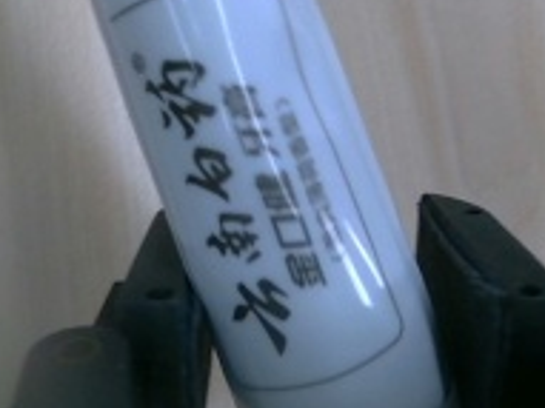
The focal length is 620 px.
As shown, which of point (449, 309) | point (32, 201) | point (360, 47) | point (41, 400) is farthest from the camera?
point (360, 47)

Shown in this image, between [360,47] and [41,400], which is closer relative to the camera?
[41,400]

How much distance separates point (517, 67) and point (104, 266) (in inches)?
5.13

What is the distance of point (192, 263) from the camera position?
0.078 metres

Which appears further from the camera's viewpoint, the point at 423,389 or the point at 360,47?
the point at 360,47

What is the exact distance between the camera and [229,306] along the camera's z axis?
0.077m

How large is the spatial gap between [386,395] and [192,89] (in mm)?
45

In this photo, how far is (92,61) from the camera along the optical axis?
142mm

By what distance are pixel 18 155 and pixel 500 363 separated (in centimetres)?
10.5

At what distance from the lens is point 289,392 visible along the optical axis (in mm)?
78

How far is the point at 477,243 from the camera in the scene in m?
0.084

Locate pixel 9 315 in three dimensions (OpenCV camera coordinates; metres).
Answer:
(-0.054, 0.023, 0.127)

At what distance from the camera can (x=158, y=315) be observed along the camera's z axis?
7.2 centimetres

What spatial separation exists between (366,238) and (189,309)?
0.024 m

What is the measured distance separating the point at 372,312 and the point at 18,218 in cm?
8.6

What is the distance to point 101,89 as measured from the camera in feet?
0.464

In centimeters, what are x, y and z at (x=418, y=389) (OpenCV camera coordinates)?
(1.9, 2.4, 8.0)

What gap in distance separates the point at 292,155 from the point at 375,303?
21mm

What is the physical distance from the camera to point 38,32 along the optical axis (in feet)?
0.455

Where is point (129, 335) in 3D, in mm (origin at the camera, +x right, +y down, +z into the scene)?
(-17, 16, 73)

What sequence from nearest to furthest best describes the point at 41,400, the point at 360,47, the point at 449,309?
the point at 41,400, the point at 449,309, the point at 360,47

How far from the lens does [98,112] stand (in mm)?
140

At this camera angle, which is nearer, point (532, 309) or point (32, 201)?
point (532, 309)
